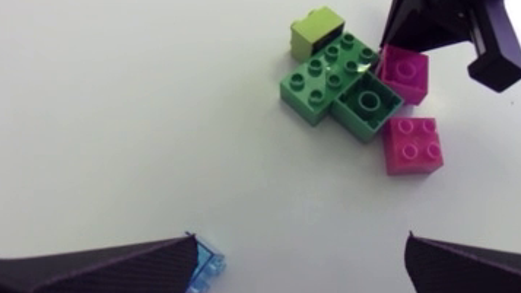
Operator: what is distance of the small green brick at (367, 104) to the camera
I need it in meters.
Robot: 0.203 meters or so.
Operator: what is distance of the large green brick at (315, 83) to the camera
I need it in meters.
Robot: 0.200 meters or so.
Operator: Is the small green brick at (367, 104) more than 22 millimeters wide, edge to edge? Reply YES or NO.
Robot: YES
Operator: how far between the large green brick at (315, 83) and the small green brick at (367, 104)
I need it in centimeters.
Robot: I'd say 3.4 centimeters.
